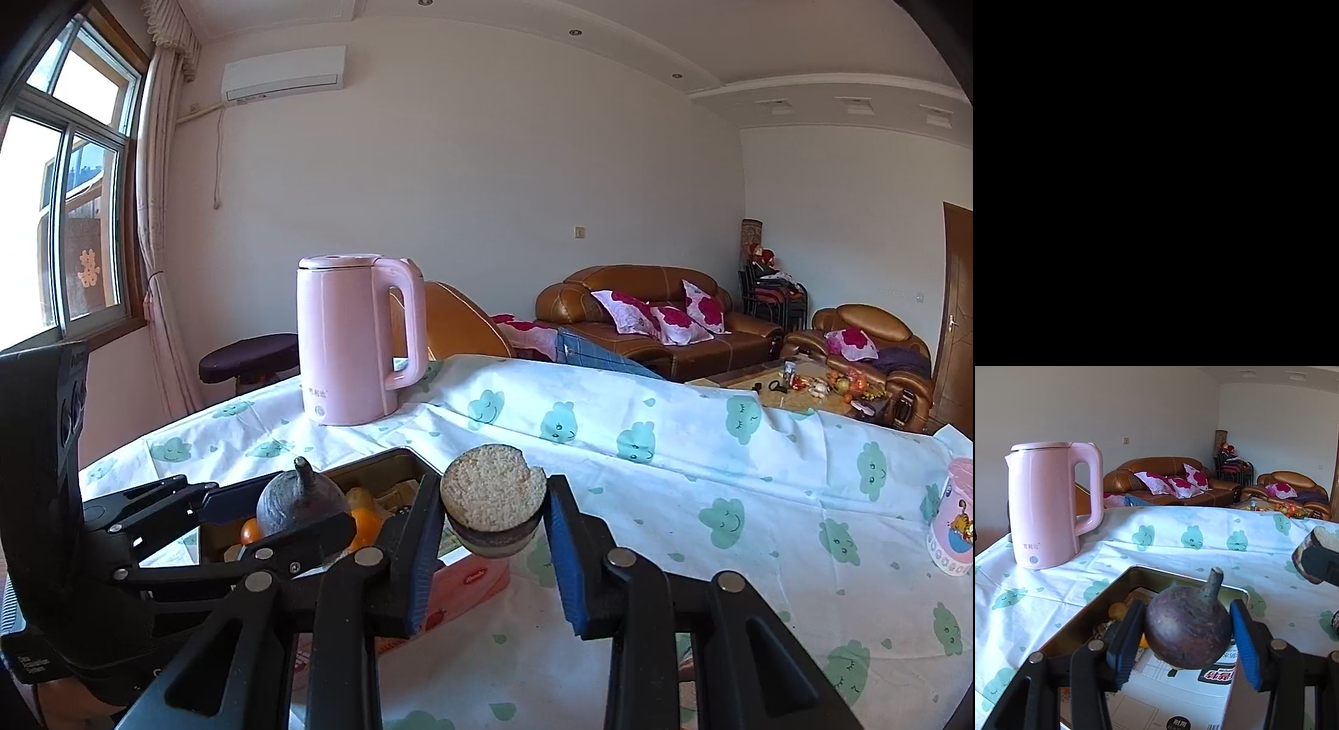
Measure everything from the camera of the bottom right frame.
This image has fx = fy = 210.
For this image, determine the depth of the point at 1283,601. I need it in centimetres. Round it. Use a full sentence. The z-distance from the camera to the point at 1283,601 is 25 centimetres.
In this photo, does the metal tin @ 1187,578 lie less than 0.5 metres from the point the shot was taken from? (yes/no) yes
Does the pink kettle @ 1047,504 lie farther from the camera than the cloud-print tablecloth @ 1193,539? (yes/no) no
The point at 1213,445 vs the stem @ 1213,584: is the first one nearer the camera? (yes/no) no
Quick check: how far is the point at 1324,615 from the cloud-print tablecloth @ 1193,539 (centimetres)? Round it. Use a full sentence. The vector from the point at 1324,615 to the cloud-print tablecloth @ 1193,539 has a length of 28 centimetres.
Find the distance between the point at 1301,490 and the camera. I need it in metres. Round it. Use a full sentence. In camera coordinates, the point at 1301,490 has a depth of 2.90 metres.
